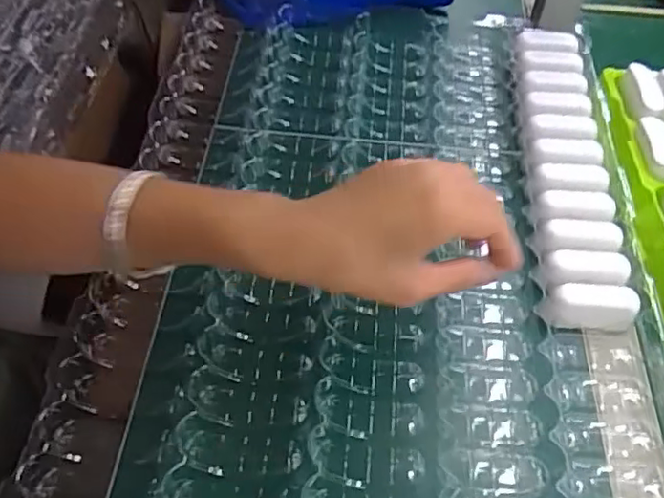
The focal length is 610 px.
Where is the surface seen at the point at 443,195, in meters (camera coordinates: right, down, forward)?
(0.058, -0.026, 0.314)

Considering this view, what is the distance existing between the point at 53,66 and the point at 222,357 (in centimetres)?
78.1

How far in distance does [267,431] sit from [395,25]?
0.438 m

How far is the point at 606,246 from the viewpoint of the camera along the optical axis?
0.444 metres

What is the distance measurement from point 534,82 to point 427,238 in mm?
327

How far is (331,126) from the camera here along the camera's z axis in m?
0.553

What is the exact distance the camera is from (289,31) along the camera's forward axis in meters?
0.629

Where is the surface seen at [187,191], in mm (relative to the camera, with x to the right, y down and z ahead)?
(-77, -29, 340)

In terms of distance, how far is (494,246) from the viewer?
0.340m

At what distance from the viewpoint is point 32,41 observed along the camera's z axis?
93.1cm

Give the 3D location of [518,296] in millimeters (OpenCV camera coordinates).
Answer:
(139, 36, 440)

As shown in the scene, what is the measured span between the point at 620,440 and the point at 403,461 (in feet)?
0.461

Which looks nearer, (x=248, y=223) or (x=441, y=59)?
(x=248, y=223)

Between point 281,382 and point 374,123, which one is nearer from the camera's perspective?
point 281,382

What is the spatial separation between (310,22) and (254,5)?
0.188 ft

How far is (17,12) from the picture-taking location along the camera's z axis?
0.879 metres

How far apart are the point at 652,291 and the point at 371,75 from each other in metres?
0.325

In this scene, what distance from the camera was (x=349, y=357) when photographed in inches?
15.70

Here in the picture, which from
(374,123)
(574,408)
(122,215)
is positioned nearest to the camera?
(122,215)

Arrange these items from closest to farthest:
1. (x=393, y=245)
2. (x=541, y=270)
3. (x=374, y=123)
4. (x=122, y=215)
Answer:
(x=393, y=245) < (x=122, y=215) < (x=541, y=270) < (x=374, y=123)

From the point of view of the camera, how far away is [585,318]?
41.3cm

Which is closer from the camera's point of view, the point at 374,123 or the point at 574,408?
the point at 574,408

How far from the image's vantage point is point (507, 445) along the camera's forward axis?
361mm
